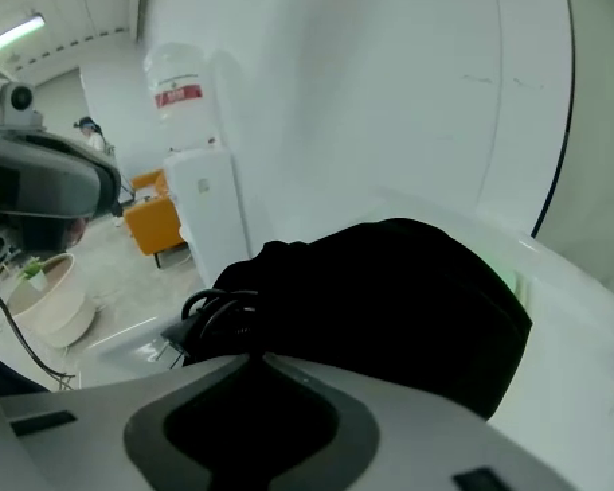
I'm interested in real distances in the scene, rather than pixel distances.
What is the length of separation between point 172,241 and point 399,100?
1.536 metres

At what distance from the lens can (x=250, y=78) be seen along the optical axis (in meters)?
0.534

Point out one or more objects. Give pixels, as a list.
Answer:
- coiled black cord [214,306]
- bag [395,289]

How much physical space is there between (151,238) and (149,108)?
92.65 inches

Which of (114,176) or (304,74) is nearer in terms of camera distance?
(114,176)

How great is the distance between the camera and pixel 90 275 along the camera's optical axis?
1.130m

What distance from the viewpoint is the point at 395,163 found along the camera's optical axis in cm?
36.1

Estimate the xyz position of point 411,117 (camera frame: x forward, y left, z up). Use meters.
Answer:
(0.302, -0.183, 0.208)

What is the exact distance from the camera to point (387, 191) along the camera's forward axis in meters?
0.397

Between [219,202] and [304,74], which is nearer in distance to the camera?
[304,74]

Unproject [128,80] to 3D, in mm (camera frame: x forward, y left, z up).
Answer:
(1647, 2329, 2413)

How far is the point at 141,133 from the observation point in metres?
2.069

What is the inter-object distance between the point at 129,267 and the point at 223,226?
3.667 ft

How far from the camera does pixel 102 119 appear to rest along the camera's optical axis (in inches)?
65.30

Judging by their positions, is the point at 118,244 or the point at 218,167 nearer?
the point at 218,167

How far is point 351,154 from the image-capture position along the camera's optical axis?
0.423 m

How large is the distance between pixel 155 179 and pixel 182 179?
189.5 centimetres

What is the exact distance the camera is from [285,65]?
0.424 meters
